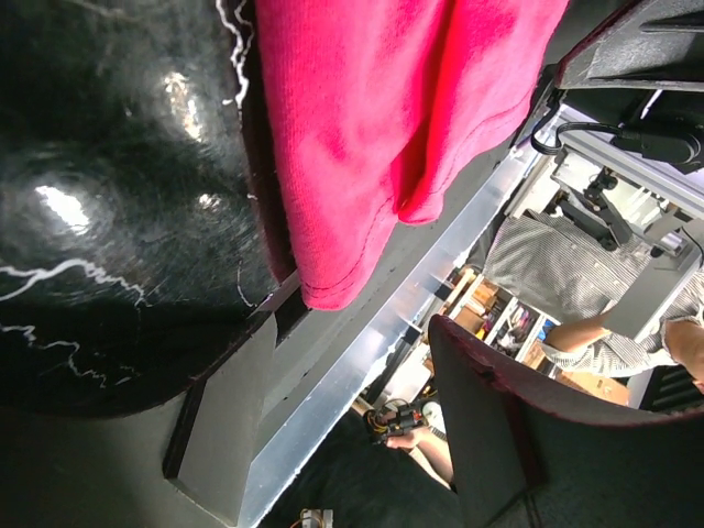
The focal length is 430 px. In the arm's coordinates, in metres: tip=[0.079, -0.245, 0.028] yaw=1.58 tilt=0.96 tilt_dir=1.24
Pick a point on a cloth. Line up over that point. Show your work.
Cloth: at (387, 92)
Where the gripper would land: (329, 310)
Error right in the picture ≈ 0.040 m
Error up in the picture ≈ 0.064 m
Picture right, in the arm's axes = (cos(yaw), sin(yaw)) = (cos(1.58), sin(1.58)) = (-0.009, 1.000)
Picture up, in the arm's axes = (-sin(yaw), cos(yaw)) = (-1.000, -0.009)
Move = error right × picture right + error up × picture up = 0.040 × (-0.009, 1.000) + 0.064 × (-1.000, -0.009) = (-0.064, 0.039) m
Target = tip + move = (0.079, -0.245) + (-0.064, 0.039) = (0.015, -0.206) m
Length of the move = √((-0.064)² + 0.039²) = 0.075 m
Lined up already (within 0.02 m)? 0.075 ≥ 0.02, so no
